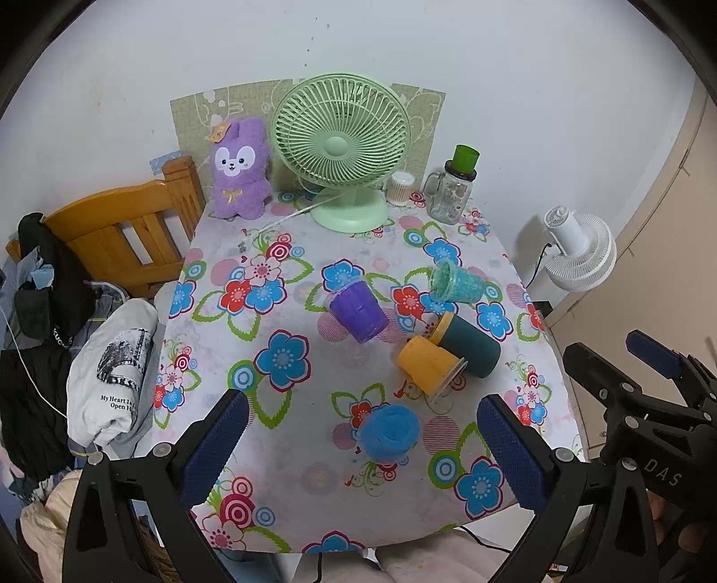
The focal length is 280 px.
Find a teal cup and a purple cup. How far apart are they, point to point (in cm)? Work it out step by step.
Teal cup: at (451, 282), depth ≈ 42.7 cm
Purple cup: at (354, 306), depth ≈ 38.9 cm
Gap across the image ≈ 16.1 cm
Depth gap = 42.7 - 38.9 = 3.8 cm
Straight-line distance = sqrt(gap across the image^2 + depth gap^2) = sqrt(16.1^2 + 3.8^2) = 16.5 cm
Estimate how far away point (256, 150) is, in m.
0.46
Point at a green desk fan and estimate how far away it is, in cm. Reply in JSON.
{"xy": [339, 128], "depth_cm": 32.7}
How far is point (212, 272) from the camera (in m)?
0.47
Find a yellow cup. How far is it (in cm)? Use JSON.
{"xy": [431, 367], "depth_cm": 34.7}
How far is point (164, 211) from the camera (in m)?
0.57
